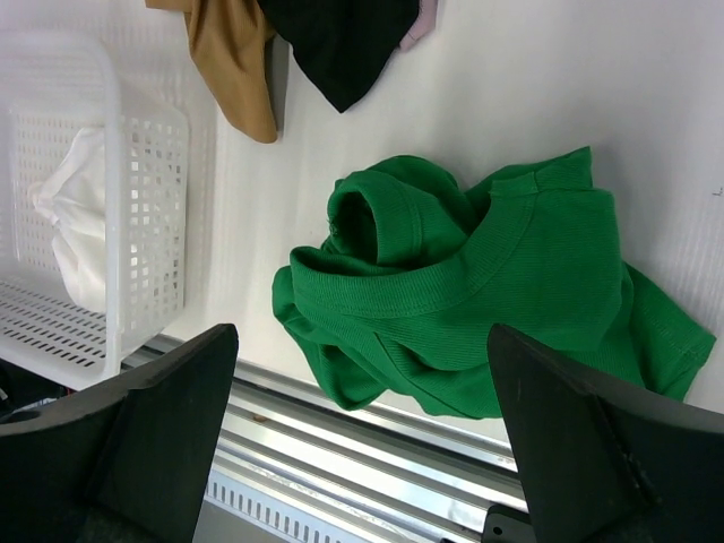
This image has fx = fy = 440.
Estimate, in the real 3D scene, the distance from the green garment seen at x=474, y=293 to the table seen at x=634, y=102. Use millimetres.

~153 millimeters

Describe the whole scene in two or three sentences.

A crumpled green ribbed garment lies on a white surface, with brown, black and pale pink fabric at the top edge. On the left is a white perforated basket holding a piece of white material. Two dark gripper fingers reach in from the bottom, above metal rails along the edge of the surface.

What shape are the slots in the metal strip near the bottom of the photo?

Small, narrow rectangles

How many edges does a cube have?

A cube has twelve edges.

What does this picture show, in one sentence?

It shows a robot gripper's view of fabric items lying on a white surface beside a plastic basket.

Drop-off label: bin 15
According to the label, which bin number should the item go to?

The item should go to bin 15.

